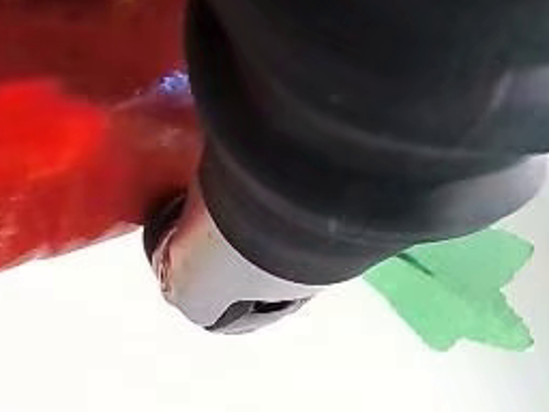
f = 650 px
[request] Work out how far the spot at pixel x=331, y=202 is from the camera's viewpoint.
A) 7 centimeters B) 4 centimeters
[reply] A) 7 centimeters
[request] I'd like the distance from the camera to the spot at pixel x=125, y=110.
A) 48 centimeters B) 11 centimeters C) 22 centimeters
[reply] B) 11 centimeters
[request] Which has the larger depth value, the spot at pixel x=282, y=149 or the spot at pixel x=22, y=67?
A) the spot at pixel x=22, y=67 B) the spot at pixel x=282, y=149
[reply] A) the spot at pixel x=22, y=67
